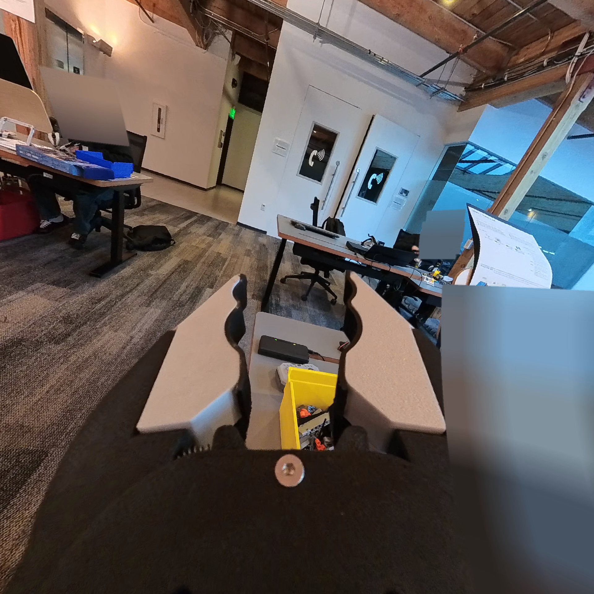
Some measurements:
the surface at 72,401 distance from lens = 105.3 cm
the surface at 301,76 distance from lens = 372.9 cm
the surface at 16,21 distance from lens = 190.5 cm
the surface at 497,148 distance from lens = 381.9 cm
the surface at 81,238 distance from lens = 210.5 cm
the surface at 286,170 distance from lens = 429.4 cm
